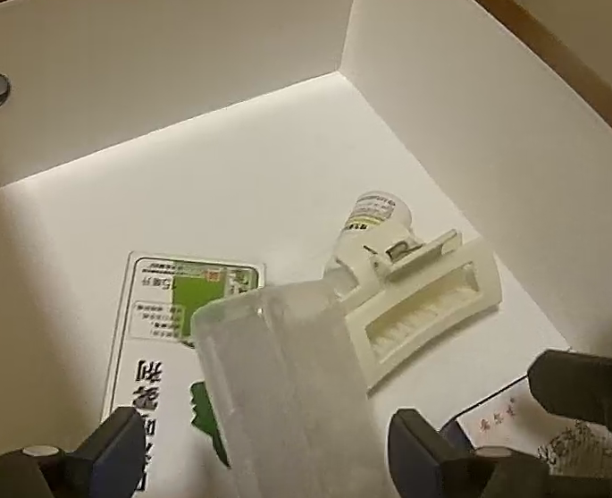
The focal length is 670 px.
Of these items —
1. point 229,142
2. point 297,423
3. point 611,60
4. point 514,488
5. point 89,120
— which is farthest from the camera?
point 611,60

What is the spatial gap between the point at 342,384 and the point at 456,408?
6.6 cm

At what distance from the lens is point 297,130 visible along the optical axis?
35.4 cm

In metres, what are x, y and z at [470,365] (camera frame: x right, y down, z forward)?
(0.073, 0.051, 0.286)

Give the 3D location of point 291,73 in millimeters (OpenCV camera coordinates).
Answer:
(-7, -98, 363)

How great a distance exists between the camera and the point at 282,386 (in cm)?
21.5

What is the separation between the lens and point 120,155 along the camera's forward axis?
32.6cm

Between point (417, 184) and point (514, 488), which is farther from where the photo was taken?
point (417, 184)

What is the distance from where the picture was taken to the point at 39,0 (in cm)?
24.0

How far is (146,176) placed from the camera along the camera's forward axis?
1.055 ft

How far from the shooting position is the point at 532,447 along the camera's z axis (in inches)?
8.82

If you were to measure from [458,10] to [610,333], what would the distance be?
0.157m

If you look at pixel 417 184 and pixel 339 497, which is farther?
pixel 417 184

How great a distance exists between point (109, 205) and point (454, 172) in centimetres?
17.1

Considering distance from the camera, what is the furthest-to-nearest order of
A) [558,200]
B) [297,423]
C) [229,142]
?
[229,142], [558,200], [297,423]

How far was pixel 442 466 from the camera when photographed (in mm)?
107

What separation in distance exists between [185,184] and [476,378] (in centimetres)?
16.5

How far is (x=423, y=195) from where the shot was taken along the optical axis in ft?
1.113

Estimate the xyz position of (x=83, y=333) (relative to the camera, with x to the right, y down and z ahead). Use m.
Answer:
(-0.094, 0.036, 0.269)

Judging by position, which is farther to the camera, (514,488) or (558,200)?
(558,200)

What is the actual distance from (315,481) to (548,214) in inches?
6.05

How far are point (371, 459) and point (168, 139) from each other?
19.1cm

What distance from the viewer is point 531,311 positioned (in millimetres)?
306
